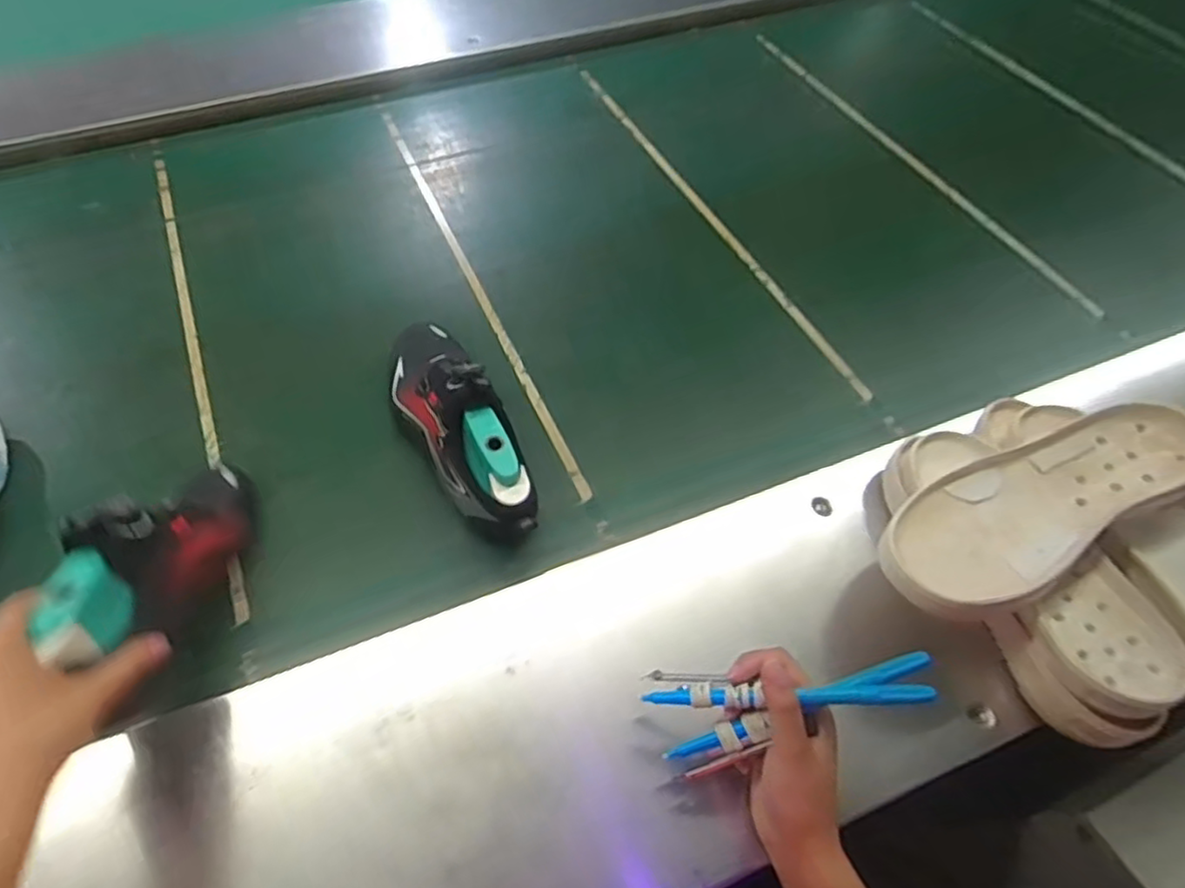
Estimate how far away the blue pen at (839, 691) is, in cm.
41.3
